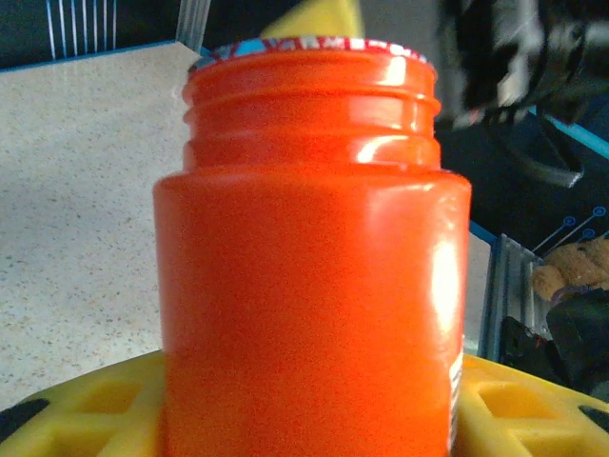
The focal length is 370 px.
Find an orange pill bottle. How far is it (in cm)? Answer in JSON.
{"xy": [309, 287], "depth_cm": 4.9}
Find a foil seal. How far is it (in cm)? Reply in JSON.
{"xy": [313, 45], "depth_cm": 4.9}
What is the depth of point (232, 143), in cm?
5.3
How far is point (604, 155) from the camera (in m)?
0.55
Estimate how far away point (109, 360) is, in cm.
29.9
